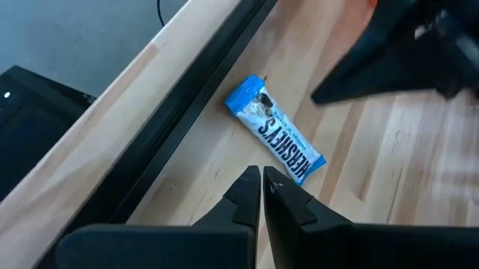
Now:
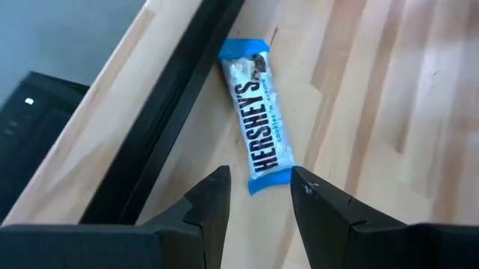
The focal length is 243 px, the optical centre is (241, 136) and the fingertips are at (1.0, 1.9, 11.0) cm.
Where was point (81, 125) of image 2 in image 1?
[74, 142]
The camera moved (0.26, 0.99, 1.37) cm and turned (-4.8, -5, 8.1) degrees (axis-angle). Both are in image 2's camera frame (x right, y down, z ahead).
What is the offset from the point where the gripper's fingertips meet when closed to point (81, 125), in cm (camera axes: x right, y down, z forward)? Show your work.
In image 1: (74, 142)
Lens distortion: small
Corrected for the turn = (74, 142) rotated by (4.8, 5, -8.1) degrees = (105, 143)
Disparity in x = 105 − 81 = 24 px
Pixels from centre = 105 − 241 = -136 px
Depth = (focal length × move right − pixels from centre × move ahead) ÷ disparity = (243 × 0.26 − (-136) × 1.37) ÷ 24 = (63.18 − (-186.32)) ÷ 24 = 249.5 ÷ 24 = 10.4 cm
Right of the camera = (x − centre x) × depth ÷ focal length = (81 − 241) × 10.4 ÷ 243 = -6.8 cm
Down from the camera = (y − centre y) × depth ÷ focal length = (125 − 136) × 10.4 ÷ 243 = -0.5 cm
From the fingertips = (right, down, depth) − fingertips = (-6.8, -0.5, 10.4) − (1.0, 1.9, 11.0) = (-7.8, -2.4, -0.6) cm
Between the fingers? no
